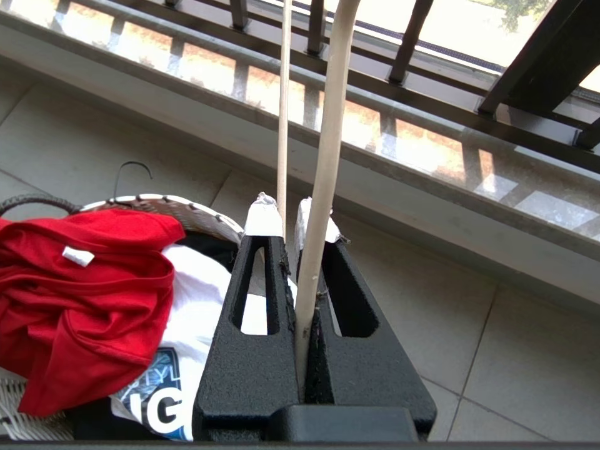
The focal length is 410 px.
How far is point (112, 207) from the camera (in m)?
0.53
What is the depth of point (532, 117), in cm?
52.0
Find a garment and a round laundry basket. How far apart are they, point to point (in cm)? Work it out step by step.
Garment: pixel (61, 319), depth ≈ 42.5 cm
Round laundry basket: pixel (28, 427), depth ≈ 46.5 cm
Offset in the image plane ≈ 14.6 cm
Depth offset = 46.5 − 42.5 = 4.0 cm
Distance = √(offset in the image plane² + depth offset²) = √(14.6² + 4.0²) = 15.1 cm
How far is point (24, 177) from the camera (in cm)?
94.7
